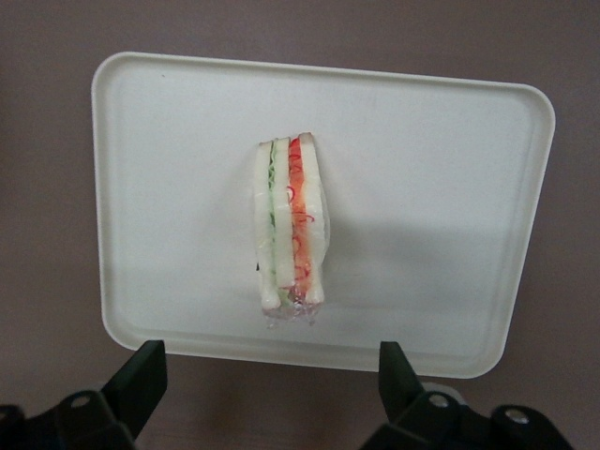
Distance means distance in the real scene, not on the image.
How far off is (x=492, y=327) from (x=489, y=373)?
1.95 inches

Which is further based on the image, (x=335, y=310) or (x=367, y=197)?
(x=335, y=310)

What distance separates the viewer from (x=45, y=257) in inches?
13.36

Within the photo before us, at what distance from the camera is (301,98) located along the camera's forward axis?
0.301 m

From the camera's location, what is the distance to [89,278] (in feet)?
1.125

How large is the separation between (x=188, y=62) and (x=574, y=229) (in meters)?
0.360

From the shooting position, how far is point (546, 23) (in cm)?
28.4

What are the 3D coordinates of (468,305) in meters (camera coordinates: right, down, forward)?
(0.154, 0.070, 0.336)

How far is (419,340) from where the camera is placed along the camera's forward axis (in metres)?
0.346

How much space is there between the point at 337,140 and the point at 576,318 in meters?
0.276

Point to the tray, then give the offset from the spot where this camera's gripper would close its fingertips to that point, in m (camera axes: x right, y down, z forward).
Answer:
[431,217], offset (0.126, -0.064, 0.155)

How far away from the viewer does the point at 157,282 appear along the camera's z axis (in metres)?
0.341

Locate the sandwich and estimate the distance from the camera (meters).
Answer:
(292, 225), 0.255 meters

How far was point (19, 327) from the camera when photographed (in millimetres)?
356

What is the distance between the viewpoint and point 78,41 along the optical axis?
0.297 meters

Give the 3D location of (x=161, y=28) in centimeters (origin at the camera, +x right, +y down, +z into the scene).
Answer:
(-11.4, -16.3, 29.3)

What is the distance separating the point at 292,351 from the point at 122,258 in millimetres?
183

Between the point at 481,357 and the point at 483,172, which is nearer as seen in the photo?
the point at 483,172
